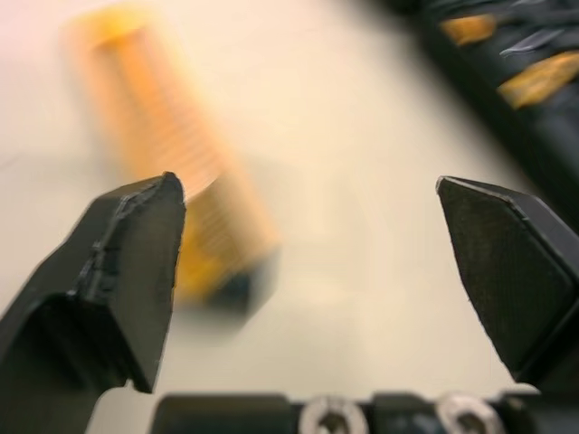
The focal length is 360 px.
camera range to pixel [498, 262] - 72 mm.
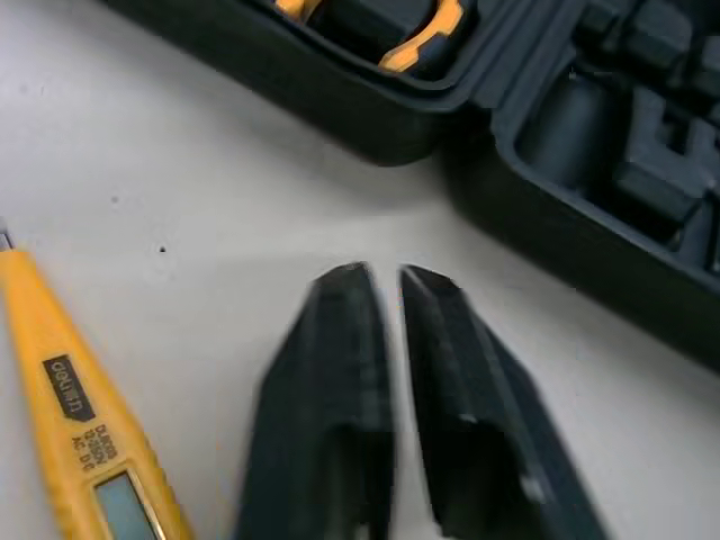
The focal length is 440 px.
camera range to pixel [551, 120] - 135 mm.
